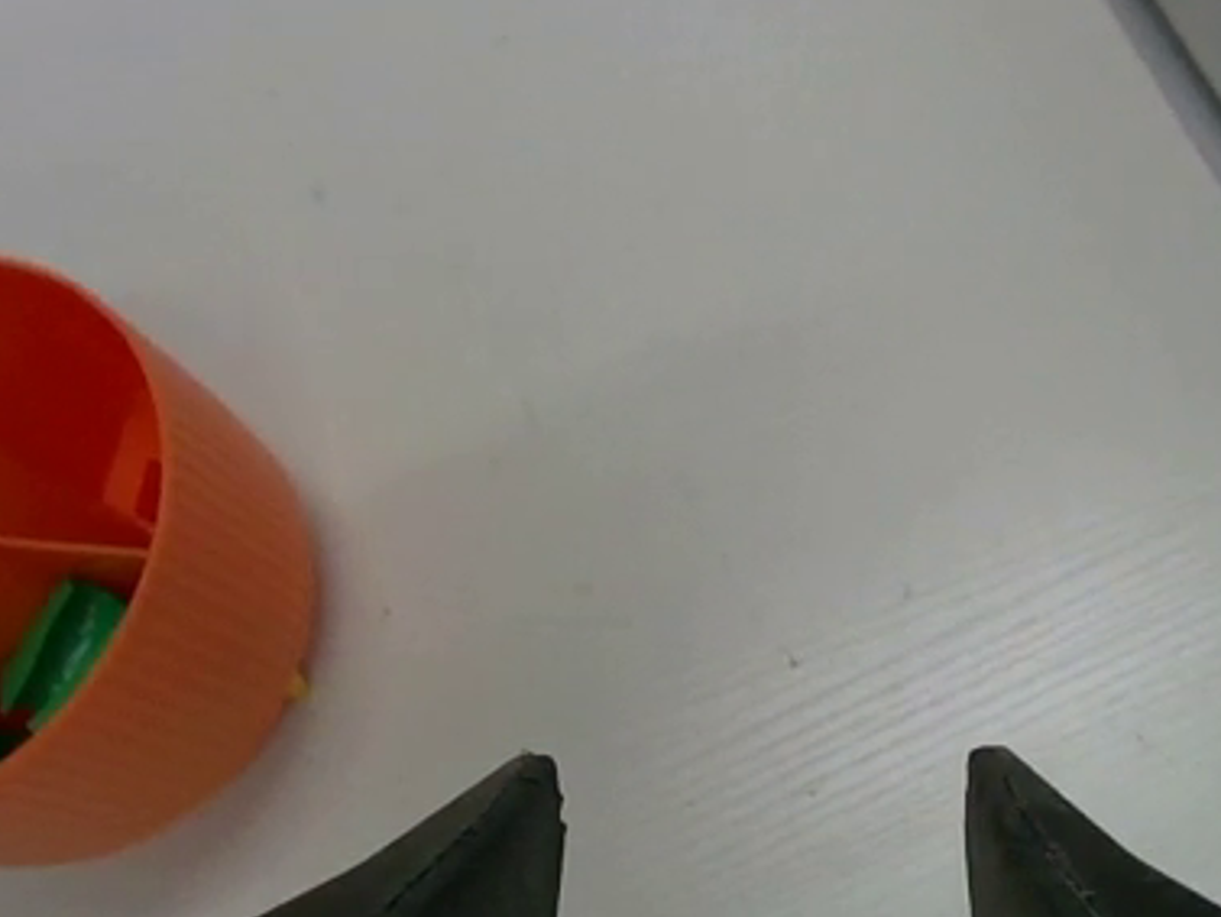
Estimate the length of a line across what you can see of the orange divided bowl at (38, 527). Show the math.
Real size ≈ 15.0 cm
Opposite edges: (38, 270), (38, 863)
Size in the image = 863 − 270 = 593 px
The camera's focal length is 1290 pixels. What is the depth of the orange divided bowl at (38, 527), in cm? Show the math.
Distance = focal length × real size ÷ size in the image = 1290 × 15.0 ÷ 593 = 32.6 cm
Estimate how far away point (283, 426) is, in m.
0.404
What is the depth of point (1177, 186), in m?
0.390
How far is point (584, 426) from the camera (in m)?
0.391
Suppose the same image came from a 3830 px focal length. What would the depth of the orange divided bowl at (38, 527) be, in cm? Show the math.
Distance = focal length × real size ÷ size in the image = 3830 × 15.0 ÷ 593 = 96.9 cm
